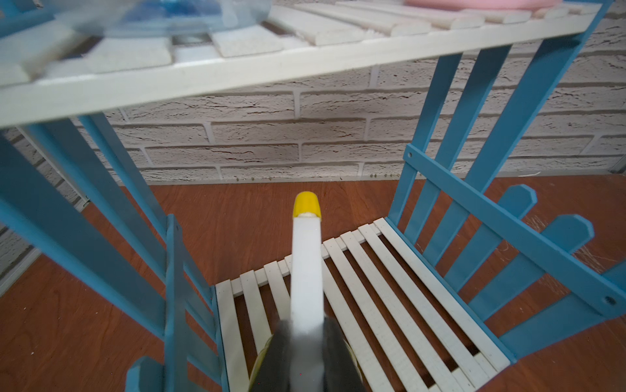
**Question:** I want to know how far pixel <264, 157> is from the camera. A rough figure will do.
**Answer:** 0.47 m

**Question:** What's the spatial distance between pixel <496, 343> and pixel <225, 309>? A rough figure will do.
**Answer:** 0.31 m

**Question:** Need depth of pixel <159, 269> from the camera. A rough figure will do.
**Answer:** 0.16 m

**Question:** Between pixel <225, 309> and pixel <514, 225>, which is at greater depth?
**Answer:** Pixel <225, 309>

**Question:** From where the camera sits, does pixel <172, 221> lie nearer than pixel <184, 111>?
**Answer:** Yes

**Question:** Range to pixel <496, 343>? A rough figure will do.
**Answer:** 0.24 m

